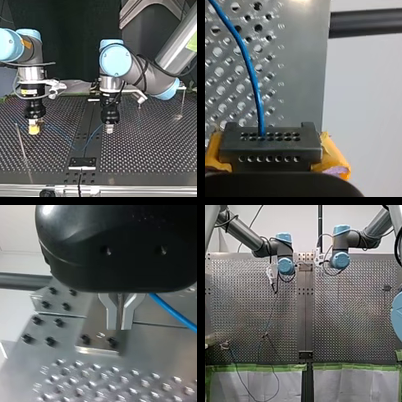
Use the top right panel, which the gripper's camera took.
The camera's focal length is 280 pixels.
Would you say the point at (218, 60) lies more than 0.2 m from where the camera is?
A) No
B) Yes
B)
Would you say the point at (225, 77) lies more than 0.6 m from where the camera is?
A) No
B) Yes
A)
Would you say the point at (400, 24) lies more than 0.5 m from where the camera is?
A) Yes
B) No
B)
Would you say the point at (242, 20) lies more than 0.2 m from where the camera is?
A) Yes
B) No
A)
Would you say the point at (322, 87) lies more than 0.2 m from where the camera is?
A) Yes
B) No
A)
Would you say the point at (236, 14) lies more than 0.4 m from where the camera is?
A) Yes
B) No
B)
